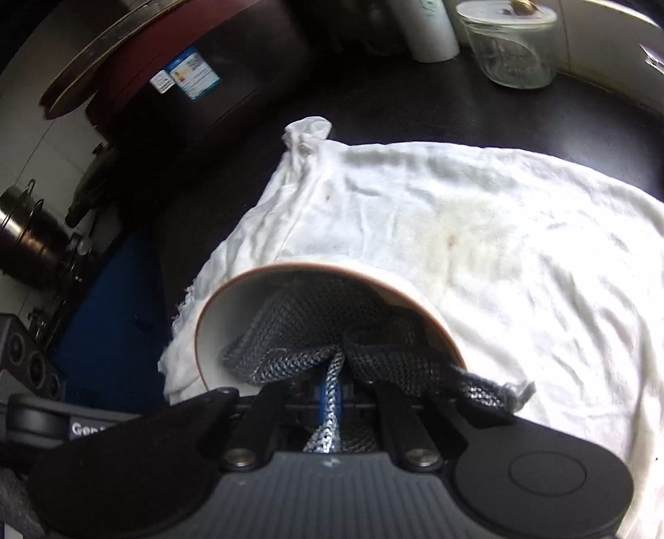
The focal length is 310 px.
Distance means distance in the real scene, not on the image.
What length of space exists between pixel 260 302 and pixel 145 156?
38.0 centimetres

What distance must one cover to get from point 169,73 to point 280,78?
15.8 centimetres

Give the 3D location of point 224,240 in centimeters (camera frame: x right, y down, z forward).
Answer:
(-10.6, -5.2, 29.3)

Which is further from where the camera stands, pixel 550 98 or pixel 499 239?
pixel 550 98

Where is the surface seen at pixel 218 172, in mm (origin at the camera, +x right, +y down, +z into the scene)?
(-163, -173, 403)

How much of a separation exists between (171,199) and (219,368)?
42.7cm

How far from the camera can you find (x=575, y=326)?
0.413 ft

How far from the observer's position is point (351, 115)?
318 millimetres

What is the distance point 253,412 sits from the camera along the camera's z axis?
74 mm

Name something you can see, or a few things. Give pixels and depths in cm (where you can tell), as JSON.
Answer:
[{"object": "grey woven mesh scouring cloth", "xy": [307, 328]}, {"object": "lid", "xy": [485, 13]}, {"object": "dark countertop", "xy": [415, 104], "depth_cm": 27.7}]

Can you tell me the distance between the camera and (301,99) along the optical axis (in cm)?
40.1

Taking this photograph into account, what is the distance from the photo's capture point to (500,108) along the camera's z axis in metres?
0.222

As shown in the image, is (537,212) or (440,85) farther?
(440,85)

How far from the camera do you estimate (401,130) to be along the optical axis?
0.264m

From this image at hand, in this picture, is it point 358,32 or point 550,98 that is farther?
point 358,32

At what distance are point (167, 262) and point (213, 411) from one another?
34.3cm

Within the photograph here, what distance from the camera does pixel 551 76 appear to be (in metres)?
0.192

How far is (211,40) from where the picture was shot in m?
0.268
